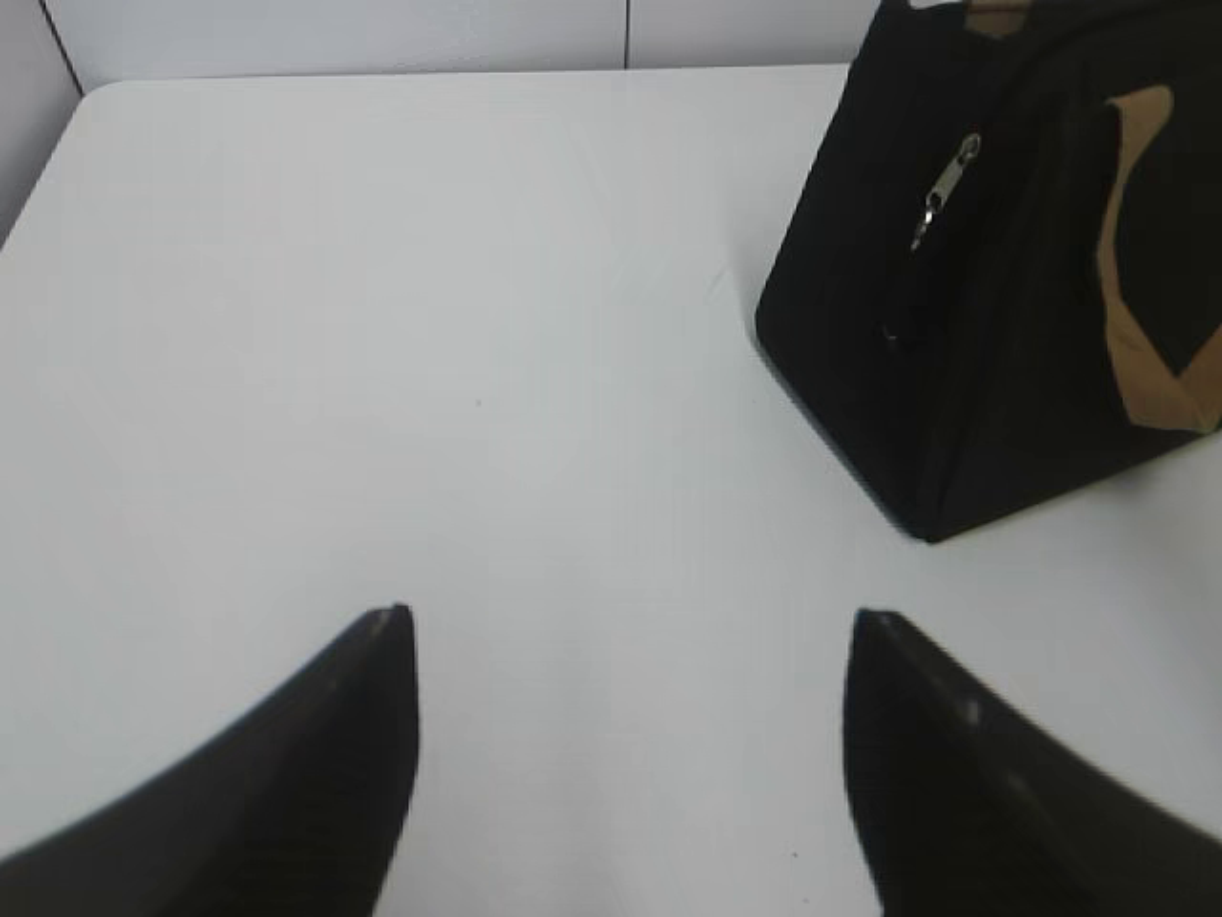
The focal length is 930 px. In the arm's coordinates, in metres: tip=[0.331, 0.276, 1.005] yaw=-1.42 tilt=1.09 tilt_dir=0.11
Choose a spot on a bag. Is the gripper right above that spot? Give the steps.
Bag: at (993, 306)
Spot straight below the gripper: below the image
Gap right in the image: about 0.138 m
Gap up in the image: about 0.204 m
Image right, in the arm's axes = (cos(yaw), sin(yaw)) = (cos(-1.42), sin(-1.42)) = (0.150, -0.989)
Image up, in the arm's axes = (-sin(yaw), cos(yaw)) = (0.989, 0.150)
Move = gap right * image right + gap up * image up = 0.138 * (0.150, -0.989) + 0.204 * (0.989, 0.150) = (0.222, -0.106) m
Target = tip + move = (0.331, 0.276) + (0.222, -0.106) = (0.553, 0.170) m
Length of the move = sqrt(0.222^2 + (-0.106)^2) = 0.246 m
Lined up (within 0.02 m)? 0.246 >= 0.02, so no
